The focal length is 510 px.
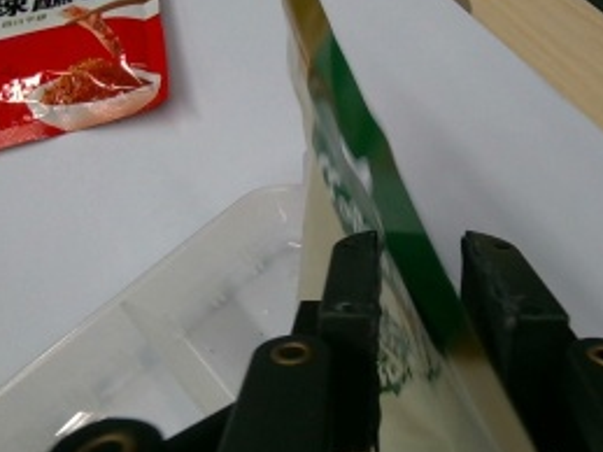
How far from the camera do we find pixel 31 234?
295 mm

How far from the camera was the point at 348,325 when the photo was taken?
7.2 centimetres

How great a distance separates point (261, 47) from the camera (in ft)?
1.064

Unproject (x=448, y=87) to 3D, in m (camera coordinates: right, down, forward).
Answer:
(0.089, -0.084, 0.299)

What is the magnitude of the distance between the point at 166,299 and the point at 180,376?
1.79 inches

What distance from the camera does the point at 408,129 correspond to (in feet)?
0.955

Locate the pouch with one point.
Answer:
(343,154)

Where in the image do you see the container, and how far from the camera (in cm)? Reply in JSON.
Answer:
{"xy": [168, 306], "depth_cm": 24.2}

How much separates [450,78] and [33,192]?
0.249 meters

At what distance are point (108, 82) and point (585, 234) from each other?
0.922ft

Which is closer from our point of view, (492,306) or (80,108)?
(492,306)

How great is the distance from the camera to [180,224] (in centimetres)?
28.6

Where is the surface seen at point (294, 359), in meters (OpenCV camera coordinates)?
(-0.001, 0.018, 0.067)

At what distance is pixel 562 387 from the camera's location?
6.4 centimetres

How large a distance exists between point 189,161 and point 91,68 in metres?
0.079

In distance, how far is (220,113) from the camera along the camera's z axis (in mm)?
310

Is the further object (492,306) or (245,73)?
(245,73)

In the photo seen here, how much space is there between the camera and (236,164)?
0.972ft

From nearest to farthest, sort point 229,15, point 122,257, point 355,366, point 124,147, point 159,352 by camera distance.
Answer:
point 355,366
point 159,352
point 122,257
point 124,147
point 229,15
